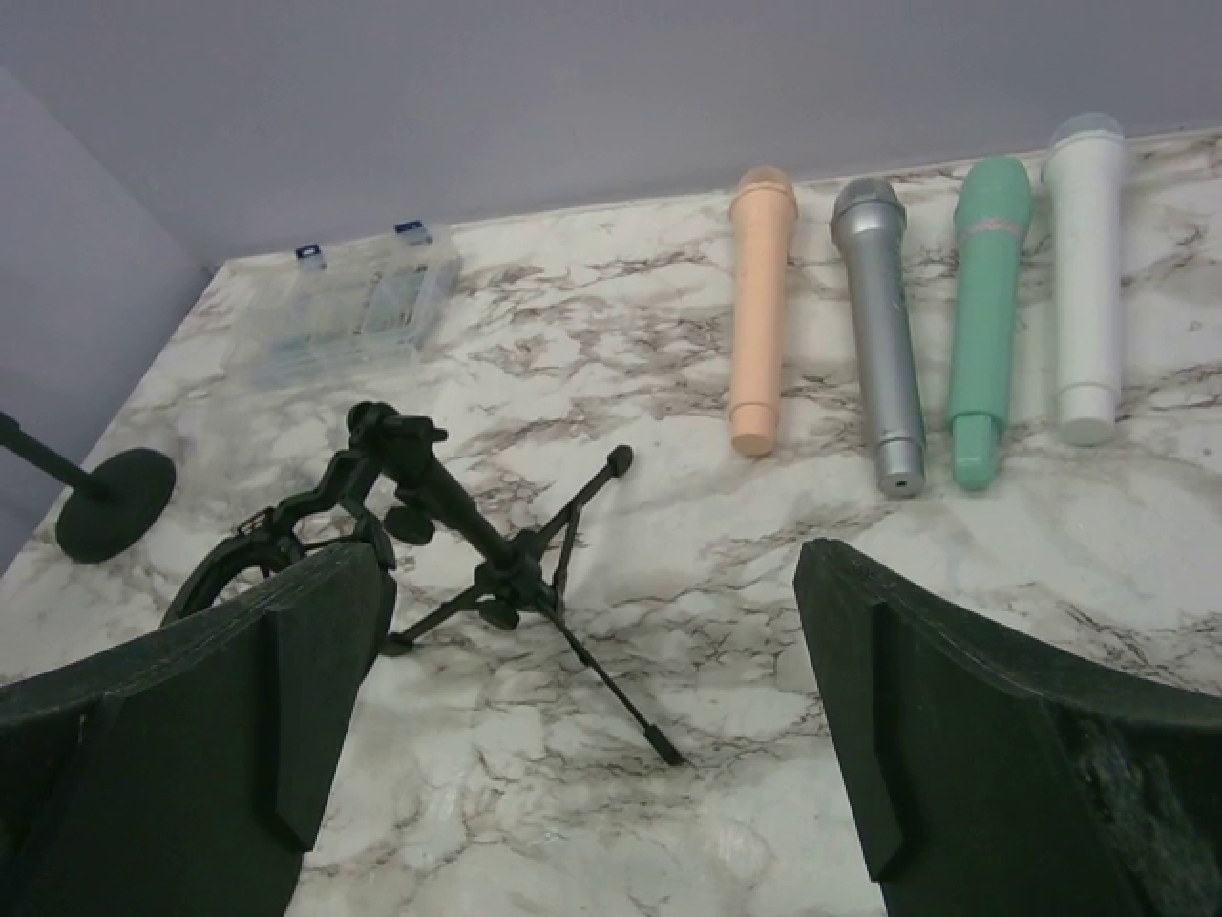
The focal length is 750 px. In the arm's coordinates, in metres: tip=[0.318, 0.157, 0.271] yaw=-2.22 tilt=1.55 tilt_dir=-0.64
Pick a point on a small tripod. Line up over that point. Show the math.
Small tripod: pixel (388, 444)
Going straight down, the gripper lands at: (787, 838)
Offset right in the picture ≈ -0.109 m
Offset up in the picture ≈ 0.113 m
Picture right, in the arm's axes = (cos(yaw), sin(yaw)) = (cos(-2.22), sin(-2.22)) = (-0.605, -0.797)
Picture up, in the arm's axes = (-sin(yaw), cos(yaw)) = (0.797, -0.605)
Move = offset right × picture right + offset up × picture up = -0.109 × (-0.605, -0.797) + 0.113 × (0.797, -0.605) = (0.156, 0.019) m
Goal = tip + move = (0.318, 0.157) + (0.156, 0.019) = (0.474, 0.176) m
Distance to move = √(0.156² + 0.019²) = 0.157 m
Lined up before the move (within 0.02 m)? 0.157 ≥ 0.02, so no
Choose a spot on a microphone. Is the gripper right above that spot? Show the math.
Microphone: pixel (867, 218)
Going straight down, the gripper lands at: (787, 838)
Offset right in the picture ≈ 0.115 m
Offset up in the picture ≈ 0.348 m
Picture right, in the arm's axes = (cos(yaw), sin(yaw)) = (cos(-2.22), sin(-2.22)) = (-0.605, -0.797)
Picture up, in the arm's axes = (-sin(yaw), cos(yaw)) = (0.797, -0.605)
Move = offset right × picture right + offset up × picture up = 0.115 × (-0.605, -0.797) + 0.348 × (0.797, -0.605) = (0.208, -0.302) m
Goal = tip + move = (0.318, 0.157) + (0.208, -0.302) = (0.526, -0.145) m
Distance to move = √(0.208² + (-0.302)²) = 0.367 m
Lined up (within 0.02 m)? 0.367 ≥ 0.02, so no
